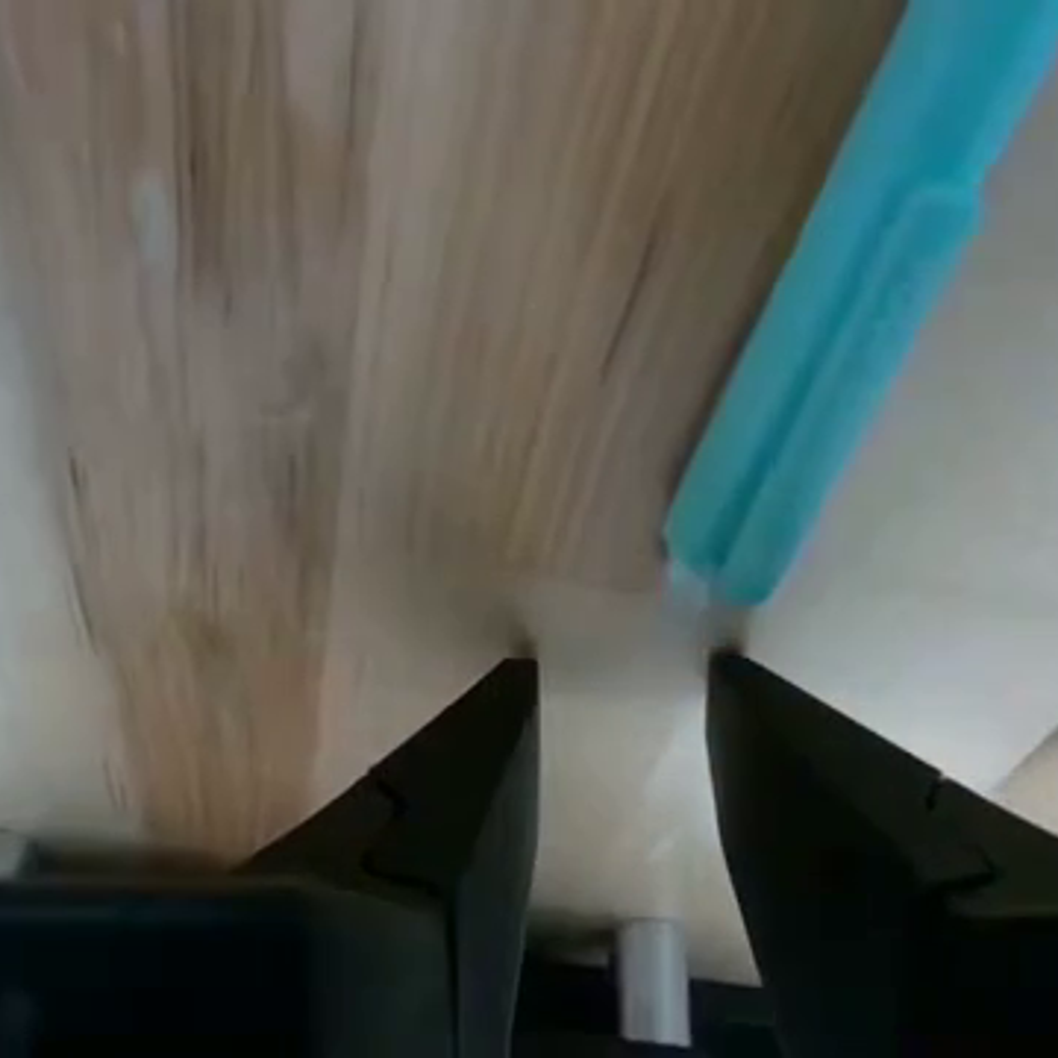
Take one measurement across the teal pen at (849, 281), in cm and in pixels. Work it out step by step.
True size ≈ 1.2 cm
Endpoints: (794, 254), (923, 317)
Apparent size = √((923 - 794)² + (317 - 254)²) = 144 px
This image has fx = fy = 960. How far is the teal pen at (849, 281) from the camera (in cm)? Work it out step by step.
Depth = focal length × true size / apparent size = 960 × 1.2 / 144 = 8.0 cm
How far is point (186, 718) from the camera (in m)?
0.129
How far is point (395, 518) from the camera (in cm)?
9.9
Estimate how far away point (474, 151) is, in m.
0.070
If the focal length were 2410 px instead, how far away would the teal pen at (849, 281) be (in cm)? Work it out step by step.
Depth = focal length × true size / apparent size = 2410 × 1.2 / 144 = 20.1 cm
